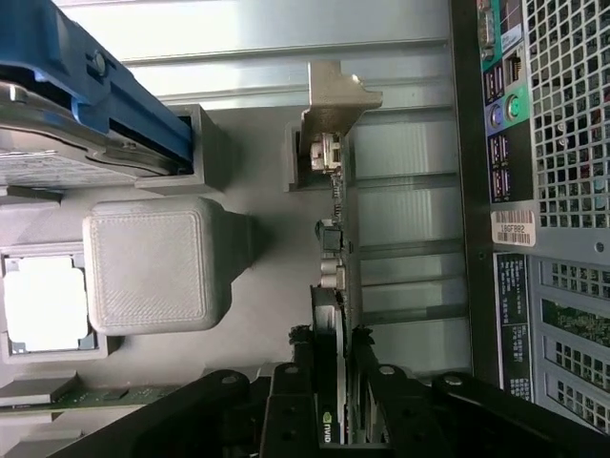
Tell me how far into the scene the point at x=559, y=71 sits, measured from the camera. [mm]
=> Around 148mm.
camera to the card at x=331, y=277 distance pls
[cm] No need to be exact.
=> Around 15cm.
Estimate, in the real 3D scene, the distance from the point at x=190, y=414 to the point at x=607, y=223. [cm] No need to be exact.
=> Around 15cm.
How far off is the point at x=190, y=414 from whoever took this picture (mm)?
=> Around 86mm.
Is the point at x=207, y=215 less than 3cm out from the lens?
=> Nope.
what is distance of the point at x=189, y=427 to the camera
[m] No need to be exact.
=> Around 0.09m.
